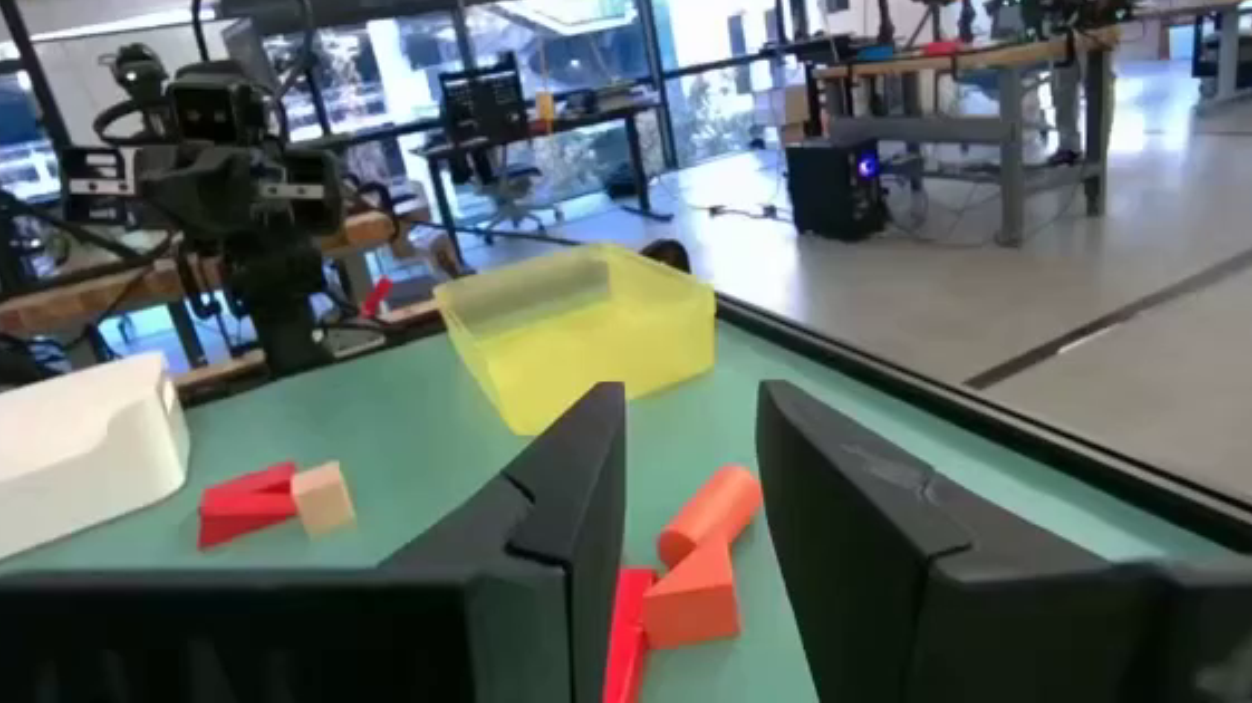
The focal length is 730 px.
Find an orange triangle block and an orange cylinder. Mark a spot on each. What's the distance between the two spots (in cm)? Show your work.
Orange triangle block: pixel (690, 601), depth ≈ 31.4 cm
Orange cylinder: pixel (715, 516), depth ≈ 36.2 cm
Offset across the image ≈ 2.7 cm
Depth offset = 36.2 − 31.4 = 4.8 cm
Straight-line distance = √(offset across the image² + depth offset²) = √(2.7² + 4.8²) = 5.5 cm
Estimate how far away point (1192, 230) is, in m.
3.107
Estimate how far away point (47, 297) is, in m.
1.486
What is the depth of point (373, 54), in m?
4.448
